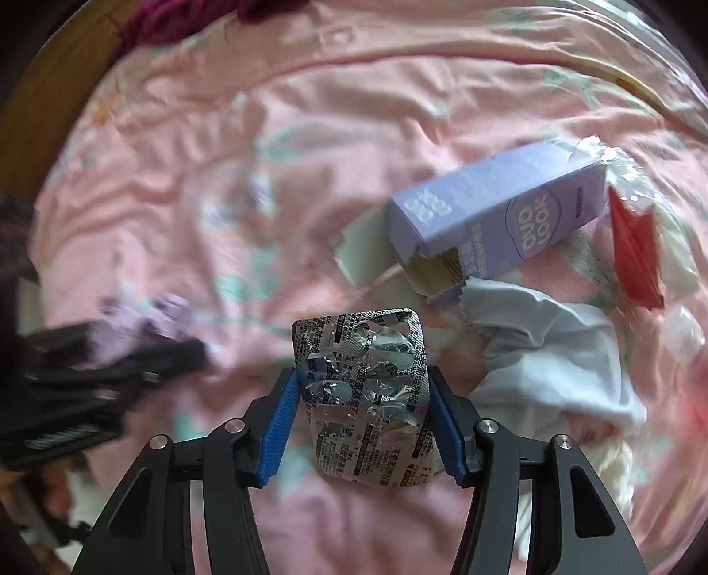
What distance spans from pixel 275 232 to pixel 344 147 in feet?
0.24

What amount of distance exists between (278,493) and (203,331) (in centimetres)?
10.6

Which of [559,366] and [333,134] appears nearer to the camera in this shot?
[559,366]

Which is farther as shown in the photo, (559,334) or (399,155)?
(399,155)

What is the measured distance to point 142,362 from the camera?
3.71 inches

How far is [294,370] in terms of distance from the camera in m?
0.11

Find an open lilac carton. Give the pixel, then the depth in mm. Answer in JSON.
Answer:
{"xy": [495, 212], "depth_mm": 87}

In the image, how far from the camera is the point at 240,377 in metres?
0.14

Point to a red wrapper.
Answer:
(632,252)

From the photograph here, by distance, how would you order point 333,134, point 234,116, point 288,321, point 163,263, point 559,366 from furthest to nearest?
point 234,116
point 163,263
point 333,134
point 288,321
point 559,366

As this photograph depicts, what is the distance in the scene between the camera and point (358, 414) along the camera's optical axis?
10.1cm

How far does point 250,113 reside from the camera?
20.5cm

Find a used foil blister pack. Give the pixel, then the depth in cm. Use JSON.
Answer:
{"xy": [367, 398], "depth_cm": 10.0}

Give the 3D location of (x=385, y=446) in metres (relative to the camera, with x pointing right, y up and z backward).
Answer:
(0.011, -0.058, -0.100)

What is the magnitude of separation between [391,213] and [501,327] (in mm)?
64

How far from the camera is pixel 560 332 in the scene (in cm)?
8.5

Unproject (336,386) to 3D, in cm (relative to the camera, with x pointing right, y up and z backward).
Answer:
(-0.9, -3.2, -10.3)

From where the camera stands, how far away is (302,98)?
18.6 centimetres

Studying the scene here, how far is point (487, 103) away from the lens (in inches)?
5.53

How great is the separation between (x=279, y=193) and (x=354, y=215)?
0.06m
